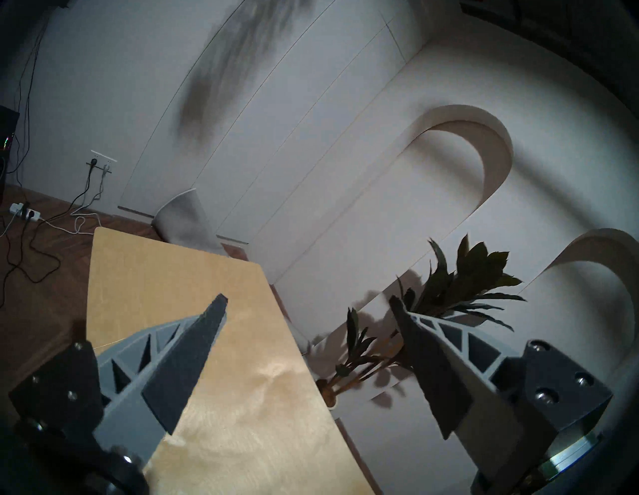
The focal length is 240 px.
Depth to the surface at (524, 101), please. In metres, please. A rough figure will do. 1.2
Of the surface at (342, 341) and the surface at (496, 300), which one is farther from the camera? surface at (342, 341)
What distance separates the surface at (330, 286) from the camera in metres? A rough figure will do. 2.0
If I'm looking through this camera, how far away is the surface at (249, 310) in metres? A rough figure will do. 0.8
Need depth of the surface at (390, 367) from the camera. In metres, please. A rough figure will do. 1.4
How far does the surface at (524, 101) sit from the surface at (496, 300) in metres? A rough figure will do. 1.3
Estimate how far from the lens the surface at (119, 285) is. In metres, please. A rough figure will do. 0.5
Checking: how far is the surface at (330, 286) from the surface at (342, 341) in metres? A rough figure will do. 0.5
